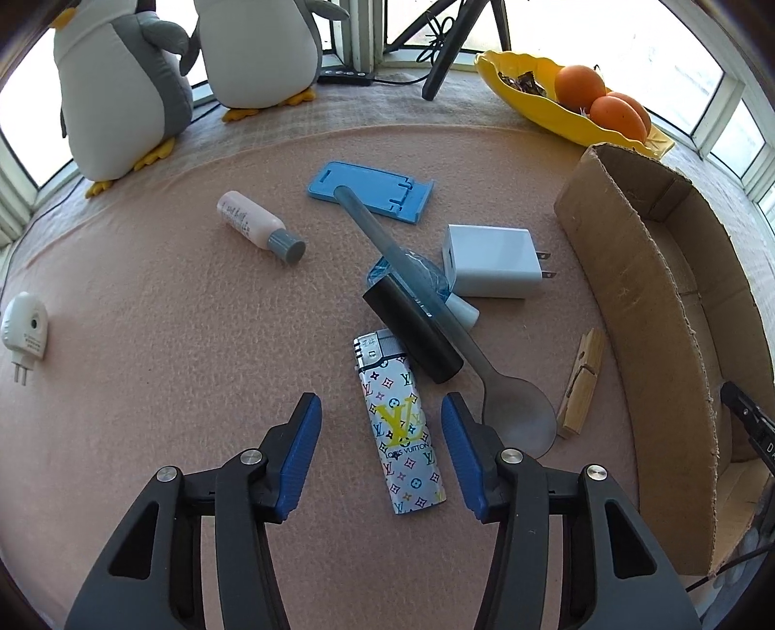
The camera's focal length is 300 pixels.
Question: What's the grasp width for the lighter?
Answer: Around 2.2cm.

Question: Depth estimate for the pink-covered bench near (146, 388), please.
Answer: Around 12.7cm.

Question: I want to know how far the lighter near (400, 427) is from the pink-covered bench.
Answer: Around 14.2cm.

